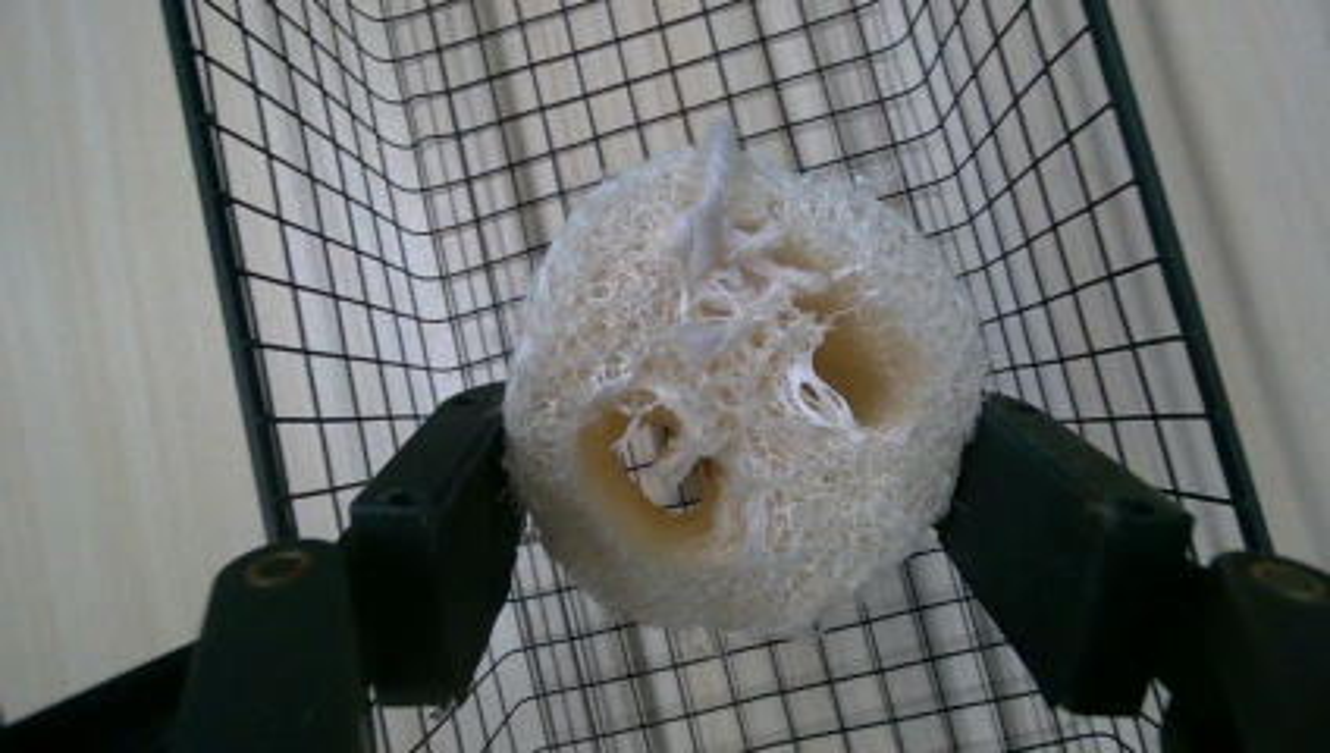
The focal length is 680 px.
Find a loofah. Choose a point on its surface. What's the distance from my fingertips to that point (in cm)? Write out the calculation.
Where the fingertips would meet: at (717, 415), depth ~ 11.2 cm
Loofah: at (751, 346), depth ~ 7.0 cm
Ahead = object depth - fingertip depth = 7.0 - 11.2 = -4.2 cm
Right of the fingertips ~ 0.0 cm
Down from the fingertips ~ -1.0 cm
Distance = sqrt(ahead**2 + right**2 + down**2) = sqrt((-4.2)**2 + 0.0**2 + (-1.0)**2) = 4.3 cm
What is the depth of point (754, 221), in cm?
6.7
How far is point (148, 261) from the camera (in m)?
0.20
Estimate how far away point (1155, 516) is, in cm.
6.3
